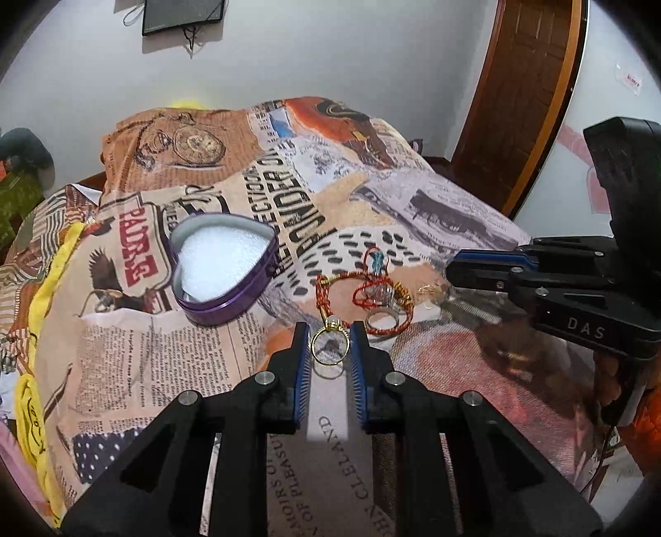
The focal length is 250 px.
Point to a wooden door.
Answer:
(525,95)

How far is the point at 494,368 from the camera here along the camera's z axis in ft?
0.41

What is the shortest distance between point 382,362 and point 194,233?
0.677ft

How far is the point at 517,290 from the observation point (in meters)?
0.10

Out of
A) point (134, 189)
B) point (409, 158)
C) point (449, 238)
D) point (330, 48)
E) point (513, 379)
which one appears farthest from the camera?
point (330, 48)

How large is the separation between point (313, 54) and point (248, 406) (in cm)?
154.9

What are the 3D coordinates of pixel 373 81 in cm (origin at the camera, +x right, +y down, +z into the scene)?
(27.1, -117.5, 129.1)

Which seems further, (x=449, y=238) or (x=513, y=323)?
(x=449, y=238)

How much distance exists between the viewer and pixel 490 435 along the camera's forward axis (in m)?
0.05

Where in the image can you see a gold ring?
[331, 349]

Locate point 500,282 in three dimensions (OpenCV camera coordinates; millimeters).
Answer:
(93, 9, 118)

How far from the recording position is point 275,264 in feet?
0.73

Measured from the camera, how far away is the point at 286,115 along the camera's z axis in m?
0.65

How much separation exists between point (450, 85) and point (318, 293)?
215.7 cm

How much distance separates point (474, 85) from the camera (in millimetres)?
1439

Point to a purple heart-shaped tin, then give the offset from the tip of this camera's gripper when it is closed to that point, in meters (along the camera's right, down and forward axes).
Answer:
(225, 269), offset (-0.086, -0.033, 0.064)

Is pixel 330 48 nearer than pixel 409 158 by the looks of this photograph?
No

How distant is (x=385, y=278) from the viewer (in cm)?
19.0

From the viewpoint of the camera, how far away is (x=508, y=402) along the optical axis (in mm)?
105

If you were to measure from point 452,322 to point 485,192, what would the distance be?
2.05 meters
